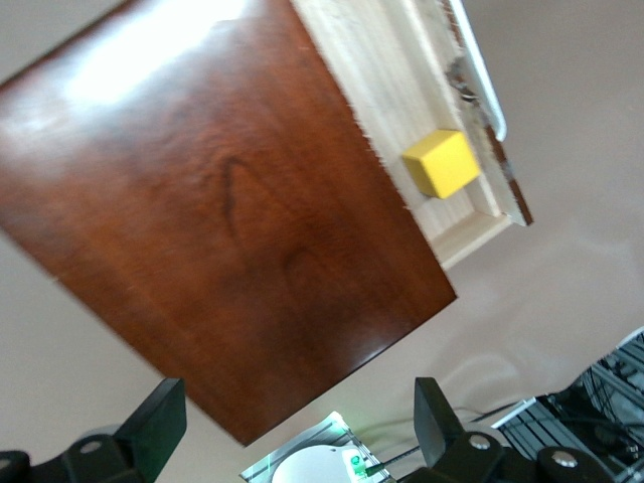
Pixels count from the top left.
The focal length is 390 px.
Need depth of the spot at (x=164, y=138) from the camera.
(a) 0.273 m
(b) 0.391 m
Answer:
a
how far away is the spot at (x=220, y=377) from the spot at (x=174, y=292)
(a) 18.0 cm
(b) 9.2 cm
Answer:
b
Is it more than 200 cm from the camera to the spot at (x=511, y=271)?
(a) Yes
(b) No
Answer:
b
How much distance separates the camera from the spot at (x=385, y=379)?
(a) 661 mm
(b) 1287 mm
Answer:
a
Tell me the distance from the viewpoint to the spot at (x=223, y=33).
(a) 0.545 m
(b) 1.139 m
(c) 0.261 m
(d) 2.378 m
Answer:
c
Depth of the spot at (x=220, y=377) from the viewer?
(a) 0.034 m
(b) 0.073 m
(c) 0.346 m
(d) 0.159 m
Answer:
c
